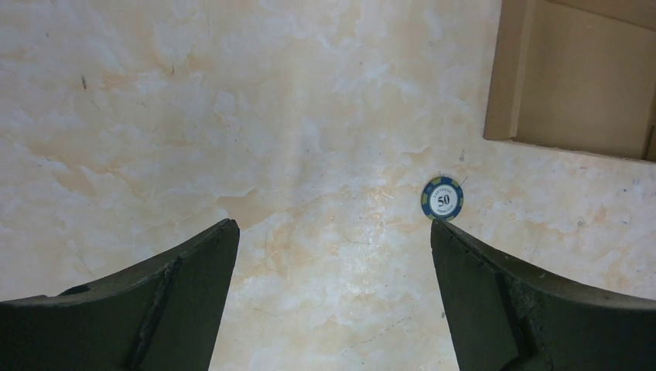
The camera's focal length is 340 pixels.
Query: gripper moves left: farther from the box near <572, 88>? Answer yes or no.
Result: Yes.
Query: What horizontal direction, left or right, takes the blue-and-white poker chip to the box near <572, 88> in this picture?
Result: right
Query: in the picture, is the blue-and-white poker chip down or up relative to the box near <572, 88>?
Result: down
